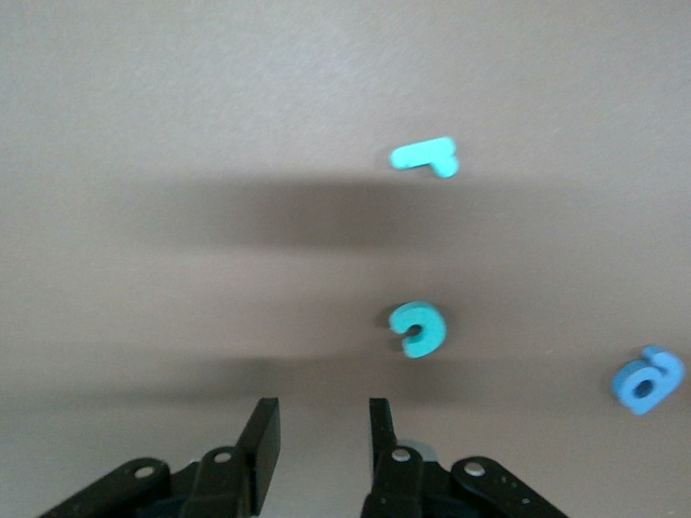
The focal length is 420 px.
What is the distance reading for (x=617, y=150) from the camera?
18.0 cm

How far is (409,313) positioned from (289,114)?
9.9 cm

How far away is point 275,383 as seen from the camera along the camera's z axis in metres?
0.203

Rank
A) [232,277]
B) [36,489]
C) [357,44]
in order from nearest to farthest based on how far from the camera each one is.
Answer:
[357,44]
[232,277]
[36,489]

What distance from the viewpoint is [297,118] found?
0.556 ft

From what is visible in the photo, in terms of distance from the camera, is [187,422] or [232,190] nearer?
[232,190]

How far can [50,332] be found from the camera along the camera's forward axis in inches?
7.46

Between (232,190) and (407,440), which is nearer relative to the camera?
(232,190)

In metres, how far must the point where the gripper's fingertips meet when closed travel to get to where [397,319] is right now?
0.055

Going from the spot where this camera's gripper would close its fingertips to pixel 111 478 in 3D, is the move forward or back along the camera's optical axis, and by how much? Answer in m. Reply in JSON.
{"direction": "back", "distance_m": 0.059}

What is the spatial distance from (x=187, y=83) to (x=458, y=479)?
0.166m

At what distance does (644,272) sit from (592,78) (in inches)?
3.69

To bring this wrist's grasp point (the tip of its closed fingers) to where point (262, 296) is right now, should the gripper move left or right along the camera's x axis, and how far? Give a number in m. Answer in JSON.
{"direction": "left", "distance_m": 0.029}

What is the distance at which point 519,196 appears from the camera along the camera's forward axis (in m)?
0.184

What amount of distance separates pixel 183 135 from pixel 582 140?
168 millimetres

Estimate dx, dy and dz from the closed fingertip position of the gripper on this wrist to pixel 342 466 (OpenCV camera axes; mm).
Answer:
(7, 44, 54)

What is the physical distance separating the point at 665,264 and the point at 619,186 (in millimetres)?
48

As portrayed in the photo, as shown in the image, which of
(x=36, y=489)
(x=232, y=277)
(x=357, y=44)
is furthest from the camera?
(x=36, y=489)

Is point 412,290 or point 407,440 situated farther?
point 407,440

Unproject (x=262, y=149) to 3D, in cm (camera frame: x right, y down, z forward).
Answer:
(-3.5, -4.7, 17.2)

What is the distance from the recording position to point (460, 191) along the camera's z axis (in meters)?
0.181

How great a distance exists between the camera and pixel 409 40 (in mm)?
163

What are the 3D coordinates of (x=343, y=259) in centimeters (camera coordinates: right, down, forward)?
(-0.2, -0.2, 18.7)

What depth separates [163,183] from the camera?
0.174 metres

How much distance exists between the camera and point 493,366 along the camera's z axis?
0.207m

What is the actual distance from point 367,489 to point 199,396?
0.102 m

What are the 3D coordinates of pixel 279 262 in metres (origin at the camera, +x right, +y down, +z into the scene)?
(-0.031, 0.000, 0.186)
